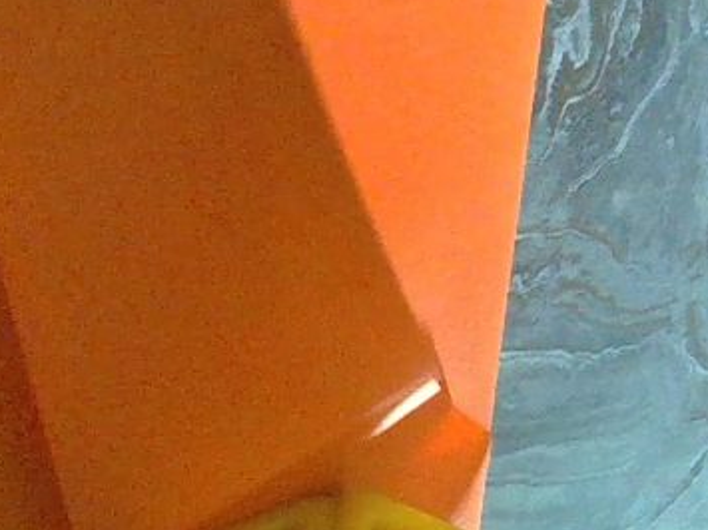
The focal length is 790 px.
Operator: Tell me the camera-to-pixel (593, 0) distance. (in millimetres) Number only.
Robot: 100
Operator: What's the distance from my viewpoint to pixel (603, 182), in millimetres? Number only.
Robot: 114
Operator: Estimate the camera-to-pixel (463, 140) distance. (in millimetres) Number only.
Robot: 89
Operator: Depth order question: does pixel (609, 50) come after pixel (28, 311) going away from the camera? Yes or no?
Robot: Yes
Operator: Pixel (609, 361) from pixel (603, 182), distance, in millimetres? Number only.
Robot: 35
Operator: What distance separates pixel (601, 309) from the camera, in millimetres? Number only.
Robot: 126
